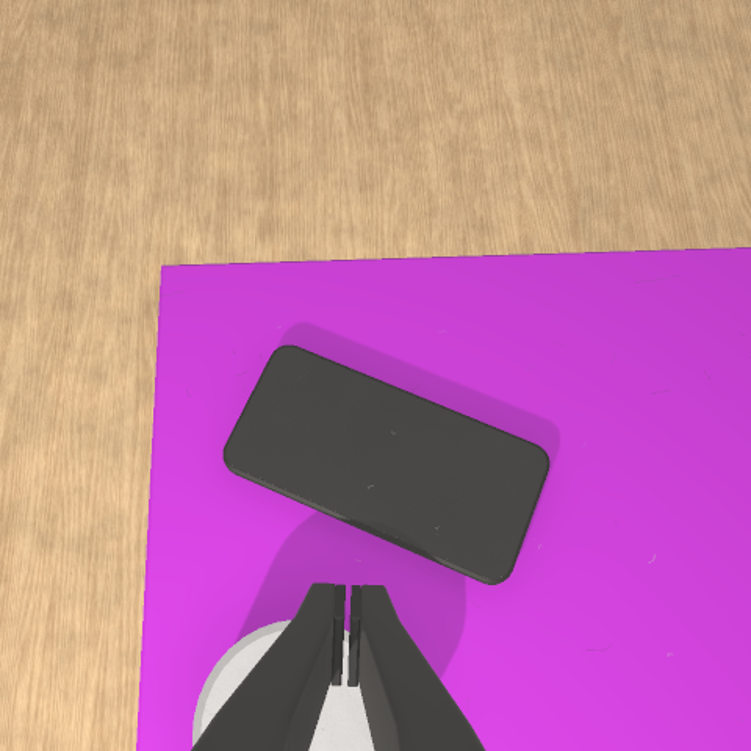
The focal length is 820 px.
Does the end effector need a leftward or rightward shift to align with the phone at pixel (388,463)? Format: JSON
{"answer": "right"}

Is the spot at pixel (274,384) further left than the gripper is? Format: JSON
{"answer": true}

would 40cm of forward travel leave the gripper short of the phone at pixel (388,463)
Format: JSON
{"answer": false}

Can you confirm the jaws are lined up with the spot at pixel (445,538) to within 3cm? Format: JSON
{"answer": false}

Is the spot at pixel (196,681) within a radius of 30cm around the gripper fingertips? Format: JSON
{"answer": true}

How far must I push the gripper forward so the fingertips line up with the spot at pixel (274,384)? (in cm) Format: JSON
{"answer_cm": 25.5}

